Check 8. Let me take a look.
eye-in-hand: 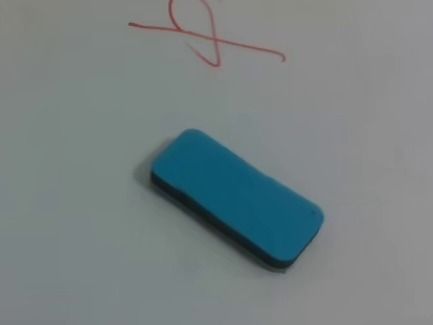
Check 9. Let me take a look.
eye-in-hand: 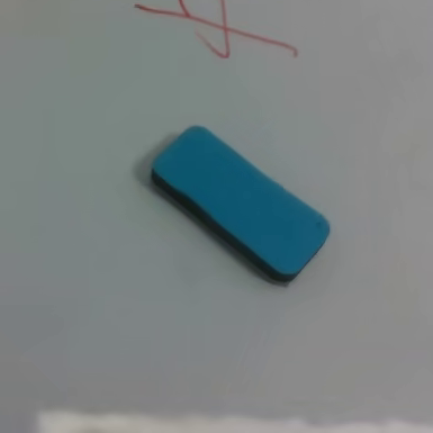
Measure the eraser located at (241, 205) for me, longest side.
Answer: about 4.3 in
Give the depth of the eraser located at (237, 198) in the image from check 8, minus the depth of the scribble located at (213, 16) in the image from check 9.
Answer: -3.3 in
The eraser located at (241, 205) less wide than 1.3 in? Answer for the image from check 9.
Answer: no
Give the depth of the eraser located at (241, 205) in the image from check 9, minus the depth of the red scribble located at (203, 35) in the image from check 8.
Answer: -2.7 in
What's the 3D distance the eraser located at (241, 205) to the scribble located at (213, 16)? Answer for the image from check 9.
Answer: about 5.9 in
